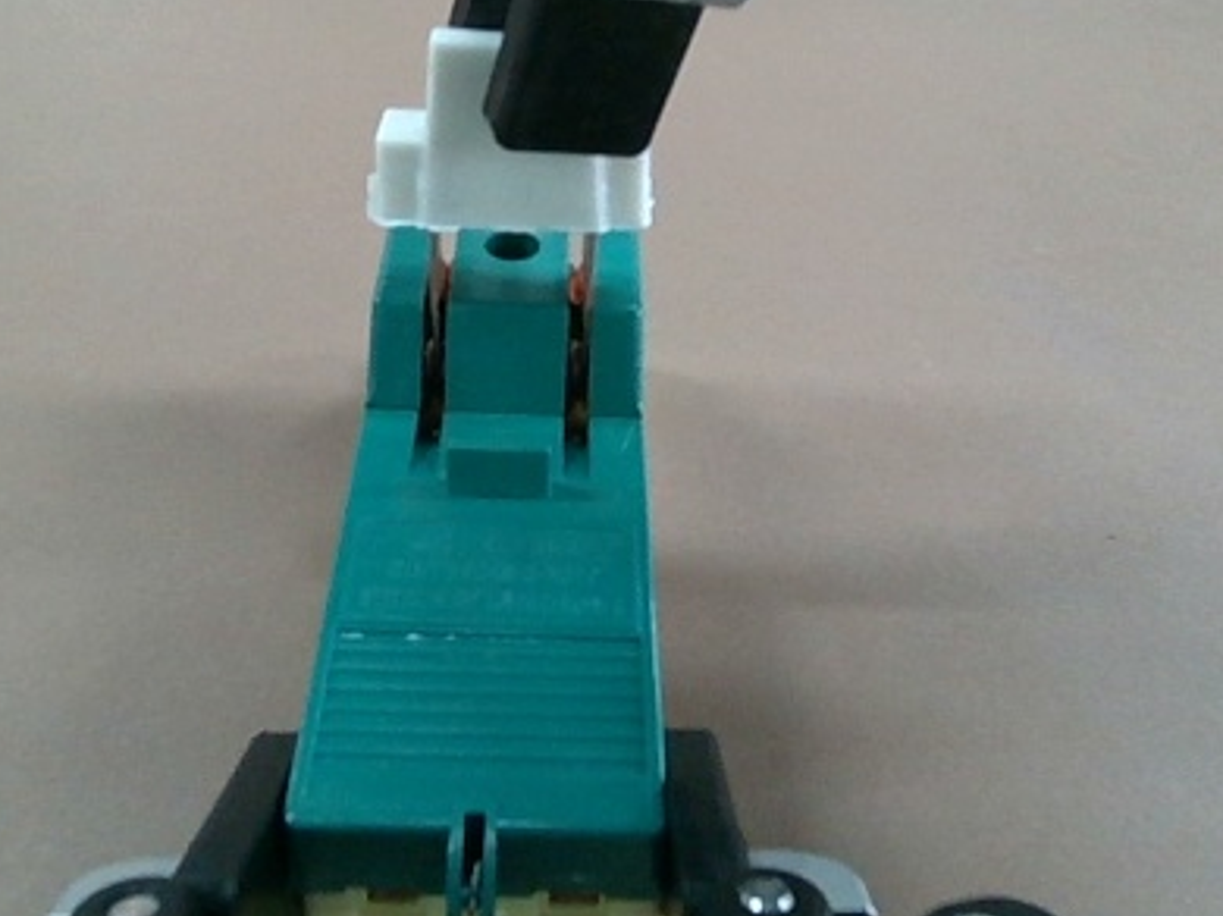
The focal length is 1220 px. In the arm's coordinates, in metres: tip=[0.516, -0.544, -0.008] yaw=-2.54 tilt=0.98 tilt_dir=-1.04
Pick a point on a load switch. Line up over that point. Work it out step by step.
Load switch: at (493, 610)
Spot straight below the gripper: (485, 799)
Gap right in the image ≈ -0.001 m
Gap up in the image ≈ 0.009 m
Image right, in the arm's axes = (cos(yaw), sin(yaw)) = (cos(-2.54), sin(-2.54)) = (-0.824, -0.566)
Image up, in the arm's axes = (-sin(yaw), cos(yaw)) = (0.566, -0.824)
Move = gap right · image right + gap up · image up = -0.001 · (-0.824, -0.566) + 0.009 · (0.566, -0.824) = (0.006, -0.007) m
Goal = tip + move = (0.516, -0.544) + (0.006, -0.007) = (0.522, -0.551) m
Length of the move = √(0.006² + (-0.007)²) = 0.009 m
Lined up to begin with (within 0.02 m)? 0.009 < 0.02, so yes
